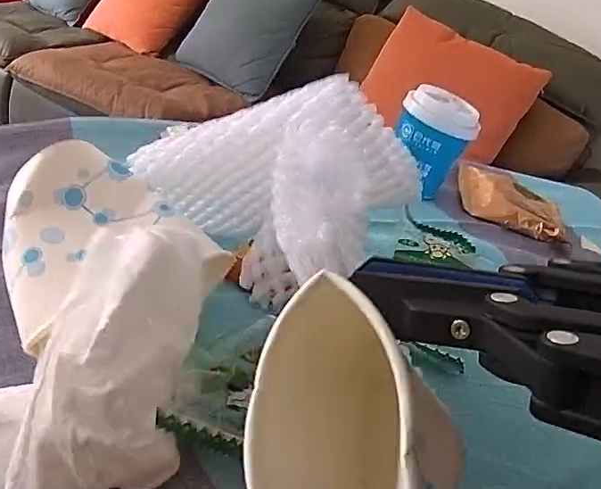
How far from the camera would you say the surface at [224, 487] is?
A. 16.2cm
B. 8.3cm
A
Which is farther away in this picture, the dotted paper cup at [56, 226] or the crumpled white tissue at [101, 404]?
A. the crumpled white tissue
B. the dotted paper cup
B
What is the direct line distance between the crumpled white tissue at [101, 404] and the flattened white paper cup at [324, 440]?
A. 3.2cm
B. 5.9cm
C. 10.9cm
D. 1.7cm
B
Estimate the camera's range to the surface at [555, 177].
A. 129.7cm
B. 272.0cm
A
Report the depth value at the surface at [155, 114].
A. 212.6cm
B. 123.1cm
B
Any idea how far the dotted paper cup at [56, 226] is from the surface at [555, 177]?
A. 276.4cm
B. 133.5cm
B
